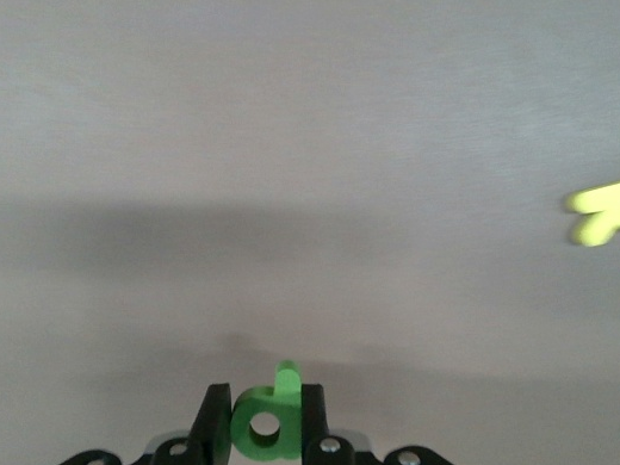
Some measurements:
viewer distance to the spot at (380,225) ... 19 cm
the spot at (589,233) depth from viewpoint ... 18 cm
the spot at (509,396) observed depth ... 20 cm
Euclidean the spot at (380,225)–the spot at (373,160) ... 3 cm
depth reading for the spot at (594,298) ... 19 cm
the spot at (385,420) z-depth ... 20 cm
